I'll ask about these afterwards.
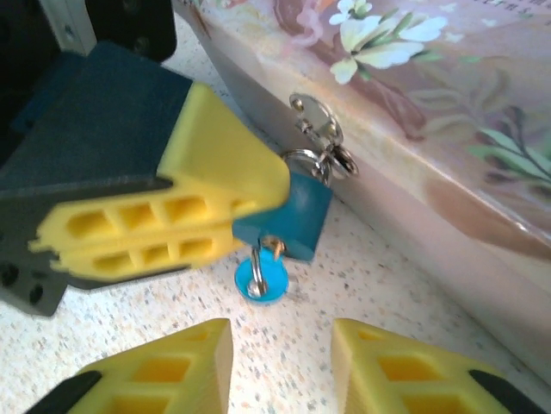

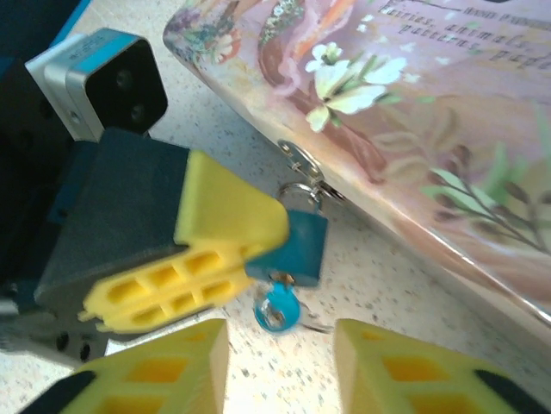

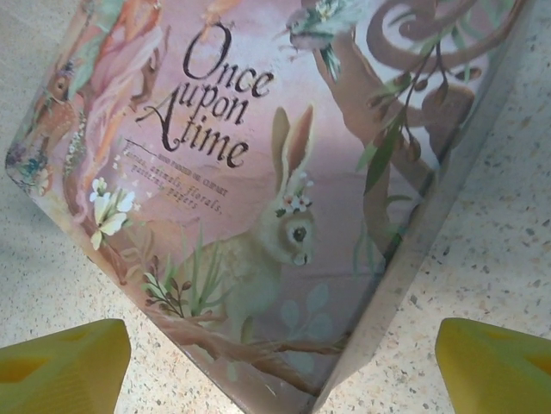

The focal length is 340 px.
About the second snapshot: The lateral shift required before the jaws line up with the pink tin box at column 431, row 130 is 4 cm to the right.
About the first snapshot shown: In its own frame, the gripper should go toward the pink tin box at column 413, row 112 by 3 cm to the right and 6 cm up.
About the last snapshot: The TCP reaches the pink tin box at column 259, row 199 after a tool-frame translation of 1 cm to the left, 2 cm up and 4 cm forward.
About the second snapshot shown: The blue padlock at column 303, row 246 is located 3 cm from the end effector's fingertips.
